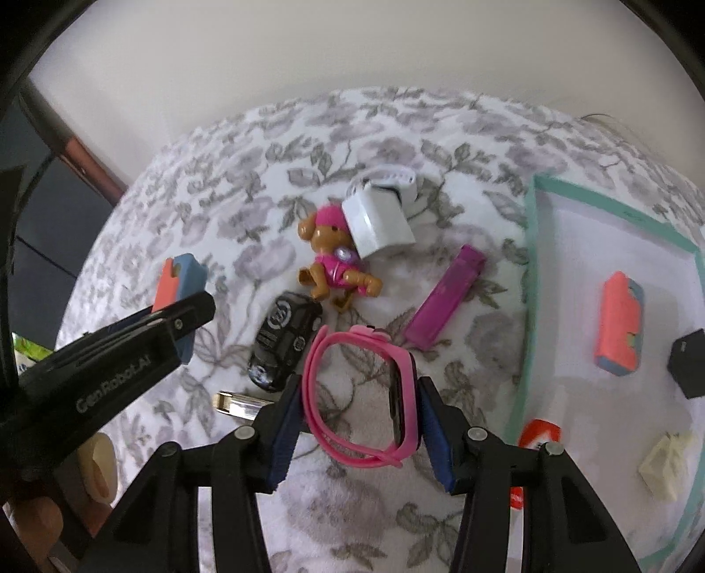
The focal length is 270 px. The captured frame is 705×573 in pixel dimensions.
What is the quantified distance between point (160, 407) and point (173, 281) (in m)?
0.151

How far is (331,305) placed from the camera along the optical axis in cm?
19.7

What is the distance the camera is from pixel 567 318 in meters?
0.147

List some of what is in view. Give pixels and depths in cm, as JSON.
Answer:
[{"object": "black toy car", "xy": [284, 348], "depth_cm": 17.1}, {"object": "pink outfit", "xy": [337, 265], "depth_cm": 18.1}, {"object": "white plug-in charger block", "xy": [379, 221], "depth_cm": 16.5}, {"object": "gold-coloured metal clip", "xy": [236, 406], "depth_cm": 16.4}]

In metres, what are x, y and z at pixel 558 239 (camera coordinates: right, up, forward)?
(0.160, 0.057, 0.167)

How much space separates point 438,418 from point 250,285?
194 millimetres

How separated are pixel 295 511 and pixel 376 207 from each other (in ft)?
0.698

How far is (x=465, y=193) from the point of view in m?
0.206

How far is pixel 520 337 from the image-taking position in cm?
15.6

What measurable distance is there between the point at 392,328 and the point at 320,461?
4.01 inches

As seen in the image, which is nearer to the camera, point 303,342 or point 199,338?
point 303,342

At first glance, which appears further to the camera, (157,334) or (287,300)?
(287,300)

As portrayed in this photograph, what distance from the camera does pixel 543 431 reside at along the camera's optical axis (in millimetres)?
113

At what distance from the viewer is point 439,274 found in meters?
0.186

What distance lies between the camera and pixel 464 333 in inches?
6.57

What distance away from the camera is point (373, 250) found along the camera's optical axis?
16.7cm

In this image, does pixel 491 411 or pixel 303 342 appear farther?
pixel 303 342

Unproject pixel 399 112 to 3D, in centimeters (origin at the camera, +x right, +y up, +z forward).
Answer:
(5.3, 25.3, 27.6)
